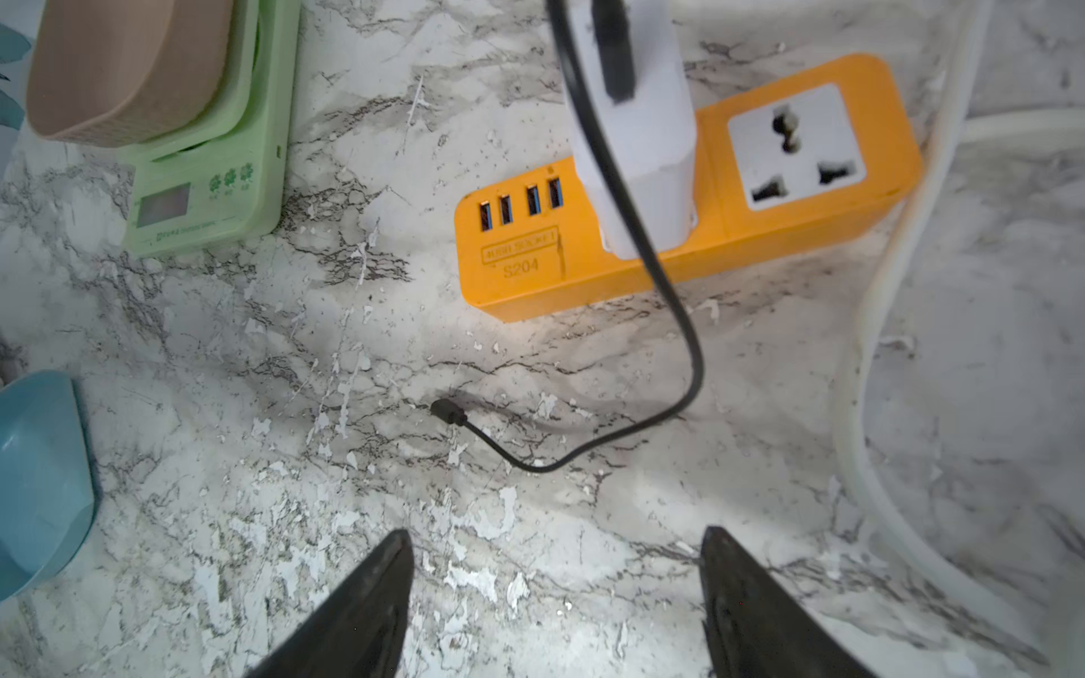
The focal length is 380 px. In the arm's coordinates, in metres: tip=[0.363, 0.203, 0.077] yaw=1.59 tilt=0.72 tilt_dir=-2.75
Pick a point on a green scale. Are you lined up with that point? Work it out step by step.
Green scale: at (212, 168)
Spot straight below the gripper: (595, 500)
Error right in the image: about -0.238 m
Error up in the image: about 0.175 m
Image right, in the arm's axes = (cos(yaw), sin(yaw)) = (cos(1.59), sin(1.59)) = (-0.019, 1.000)
Image up, in the arm's axes = (-sin(yaw), cos(yaw)) = (-1.000, -0.019)
Move = error right * image right + error up * image up = -0.238 * (-0.019, 1.000) + 0.175 * (-1.000, -0.019) = (-0.170, -0.241) m
Goal = tip + move = (0.363, 0.203) + (-0.170, -0.241) = (0.193, -0.038) m
Length of the move = sqrt((-0.170)^2 + (-0.241)^2) = 0.295 m
Lined up (within 0.02 m)? 0.295 >= 0.02, so no
